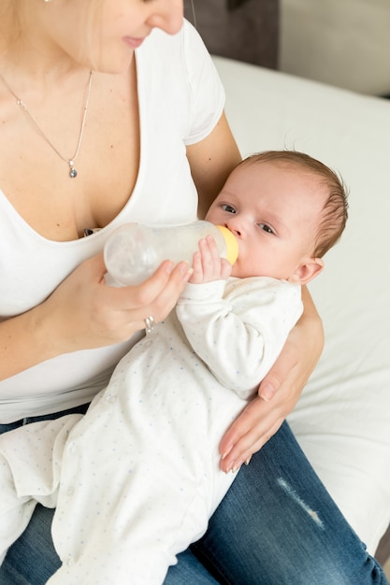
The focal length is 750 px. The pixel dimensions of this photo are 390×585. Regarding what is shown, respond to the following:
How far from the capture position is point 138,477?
100 cm

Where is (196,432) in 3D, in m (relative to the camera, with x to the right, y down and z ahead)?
(0.00, 0.19, 1.04)

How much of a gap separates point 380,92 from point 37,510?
188 centimetres

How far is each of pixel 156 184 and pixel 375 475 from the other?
633mm

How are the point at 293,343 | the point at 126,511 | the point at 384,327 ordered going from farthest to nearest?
the point at 384,327, the point at 293,343, the point at 126,511

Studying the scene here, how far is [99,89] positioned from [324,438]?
71 centimetres

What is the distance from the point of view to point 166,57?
43.2 inches

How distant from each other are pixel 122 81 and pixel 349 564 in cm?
78

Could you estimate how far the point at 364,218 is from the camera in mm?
1675

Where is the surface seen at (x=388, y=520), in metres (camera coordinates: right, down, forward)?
(0.34, 0.40, 1.34)

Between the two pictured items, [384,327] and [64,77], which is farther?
[384,327]

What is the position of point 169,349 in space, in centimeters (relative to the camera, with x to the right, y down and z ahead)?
(-4, 8, 110)

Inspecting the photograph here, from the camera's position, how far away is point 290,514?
112 cm

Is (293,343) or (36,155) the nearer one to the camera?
(36,155)

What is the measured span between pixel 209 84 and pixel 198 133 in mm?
81

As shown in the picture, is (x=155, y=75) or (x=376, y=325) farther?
(x=376, y=325)

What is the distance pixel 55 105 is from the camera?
1017 mm

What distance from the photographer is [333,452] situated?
1.31 m

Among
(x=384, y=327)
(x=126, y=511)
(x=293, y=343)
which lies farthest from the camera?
(x=384, y=327)

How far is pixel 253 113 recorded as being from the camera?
1878mm

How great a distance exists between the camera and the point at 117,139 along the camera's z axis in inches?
41.9

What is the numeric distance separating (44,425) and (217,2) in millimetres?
1642

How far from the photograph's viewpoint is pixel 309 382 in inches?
56.3
